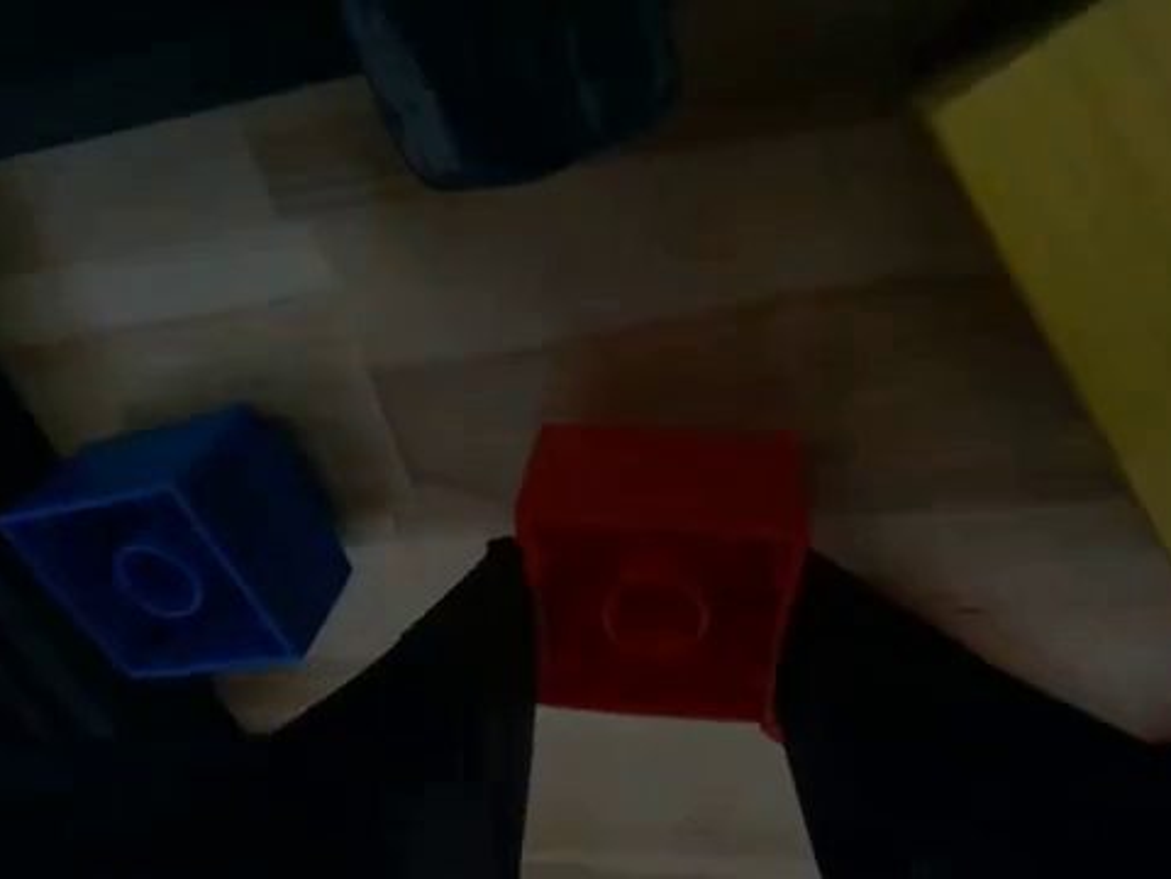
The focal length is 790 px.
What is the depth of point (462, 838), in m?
0.061
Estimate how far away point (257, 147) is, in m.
0.092
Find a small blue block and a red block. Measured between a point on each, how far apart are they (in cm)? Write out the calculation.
Small blue block: at (171, 535), depth ≈ 10.3 cm
Red block: at (659, 511), depth ≈ 9.0 cm
Offset across the image ≈ 6.3 cm
Depth offset = 10.3 − 9.0 = 1.3 cm
Straight-line distance = √(offset across the image² + depth offset²) = √(6.3² + 1.3²) = 6.4 cm
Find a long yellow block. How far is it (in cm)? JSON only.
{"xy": [1135, 135], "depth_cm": 6.4}
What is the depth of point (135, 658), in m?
0.115
